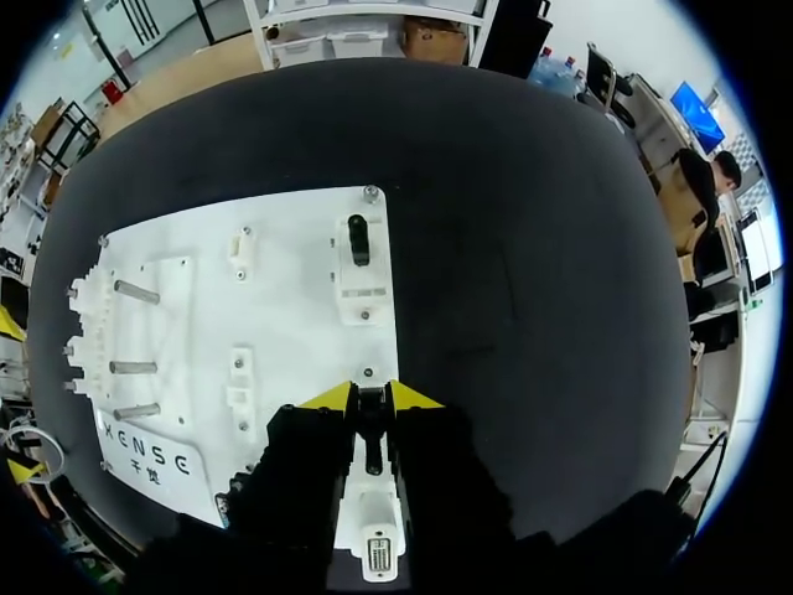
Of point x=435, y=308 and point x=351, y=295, point x=351, y=295 is higher.
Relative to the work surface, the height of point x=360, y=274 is 1.0 inches.
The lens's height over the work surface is 6.0 inches.
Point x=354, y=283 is 1.0 inches above the work surface.
